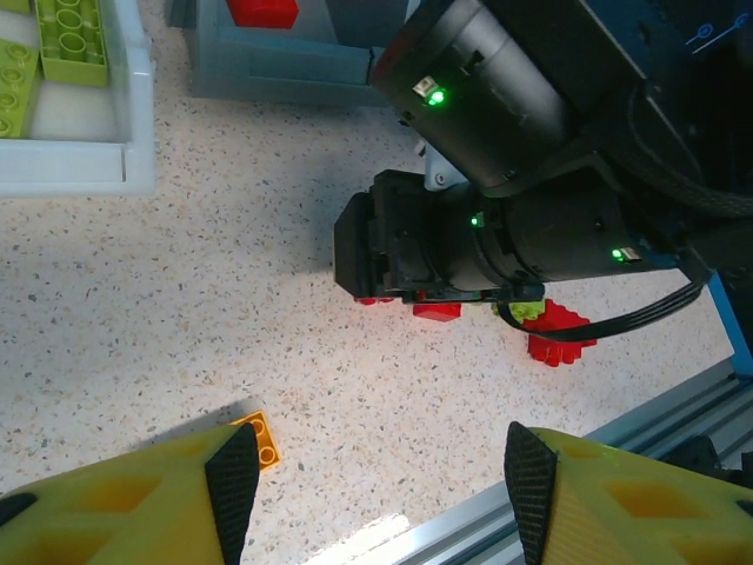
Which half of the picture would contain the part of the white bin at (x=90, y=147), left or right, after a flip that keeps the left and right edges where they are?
Left
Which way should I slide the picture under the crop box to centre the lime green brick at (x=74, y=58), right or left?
Right
